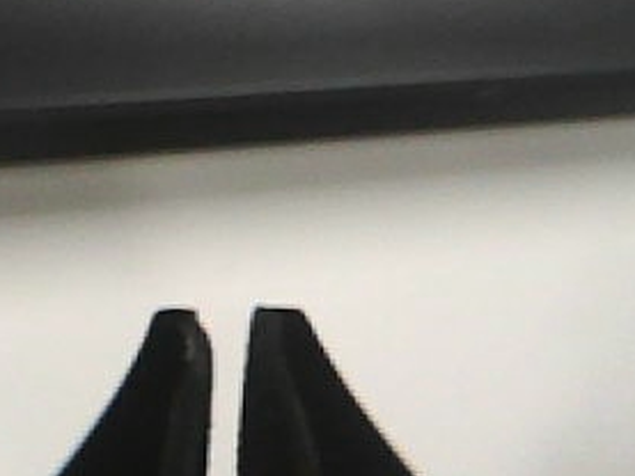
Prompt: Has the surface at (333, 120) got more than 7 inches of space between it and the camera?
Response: yep

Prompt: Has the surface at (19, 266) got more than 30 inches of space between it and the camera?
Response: nope

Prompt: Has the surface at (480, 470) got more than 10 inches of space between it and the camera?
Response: yep

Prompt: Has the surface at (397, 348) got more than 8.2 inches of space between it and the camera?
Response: yep

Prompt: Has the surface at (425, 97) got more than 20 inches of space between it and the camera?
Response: nope

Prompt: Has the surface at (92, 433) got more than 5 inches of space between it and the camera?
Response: nope

